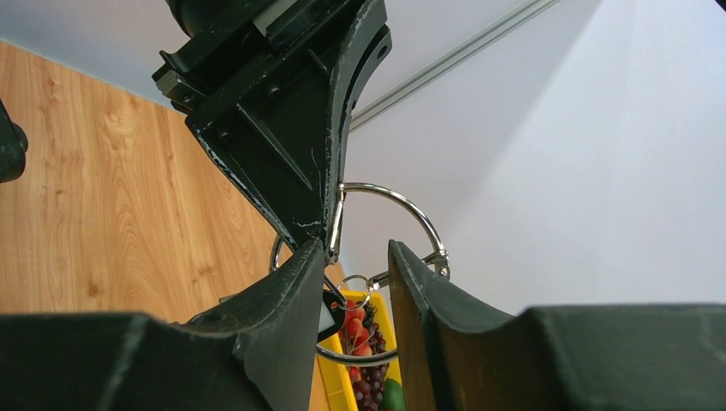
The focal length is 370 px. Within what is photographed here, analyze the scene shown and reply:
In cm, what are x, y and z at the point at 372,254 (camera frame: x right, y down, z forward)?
(3.5, 13.2, 94.9)

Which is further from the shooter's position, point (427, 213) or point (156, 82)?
point (427, 213)

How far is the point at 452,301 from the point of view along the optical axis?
0.082 m

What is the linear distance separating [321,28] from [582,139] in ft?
2.575

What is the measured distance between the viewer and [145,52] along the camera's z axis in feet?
2.041

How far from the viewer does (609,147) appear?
740 millimetres

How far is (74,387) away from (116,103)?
2.272 ft

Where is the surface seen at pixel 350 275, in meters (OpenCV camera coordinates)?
(-0.023, 0.189, 0.968)

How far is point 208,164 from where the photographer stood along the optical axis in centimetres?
70.6

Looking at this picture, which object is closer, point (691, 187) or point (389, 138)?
point (691, 187)

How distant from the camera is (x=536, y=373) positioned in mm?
37

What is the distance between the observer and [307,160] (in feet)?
0.537

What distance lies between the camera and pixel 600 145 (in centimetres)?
74.8

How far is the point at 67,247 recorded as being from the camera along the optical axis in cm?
43.0

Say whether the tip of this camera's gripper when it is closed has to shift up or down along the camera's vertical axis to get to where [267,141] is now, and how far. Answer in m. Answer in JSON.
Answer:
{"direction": "up", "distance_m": 0.045}

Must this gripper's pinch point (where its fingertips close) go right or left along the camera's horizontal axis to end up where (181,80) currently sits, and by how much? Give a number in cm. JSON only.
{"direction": "left", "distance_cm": 6.3}

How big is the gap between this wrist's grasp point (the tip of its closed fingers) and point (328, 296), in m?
0.029

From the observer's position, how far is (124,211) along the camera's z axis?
51.3 cm

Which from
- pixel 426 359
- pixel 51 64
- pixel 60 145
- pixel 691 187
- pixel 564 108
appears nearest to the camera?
pixel 426 359

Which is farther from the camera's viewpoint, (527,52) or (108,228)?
(527,52)

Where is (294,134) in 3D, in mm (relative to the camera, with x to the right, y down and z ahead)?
(-29, -31, 164)

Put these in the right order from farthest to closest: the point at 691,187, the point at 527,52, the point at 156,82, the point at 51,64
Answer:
the point at 527,52 → the point at 691,187 → the point at 51,64 → the point at 156,82

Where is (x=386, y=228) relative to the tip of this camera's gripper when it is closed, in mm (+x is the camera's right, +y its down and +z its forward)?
(76, 45, 794)

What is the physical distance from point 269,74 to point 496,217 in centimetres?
75.8

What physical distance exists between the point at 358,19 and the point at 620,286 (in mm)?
776

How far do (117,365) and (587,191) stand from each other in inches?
34.09

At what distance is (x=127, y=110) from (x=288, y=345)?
26.03 inches
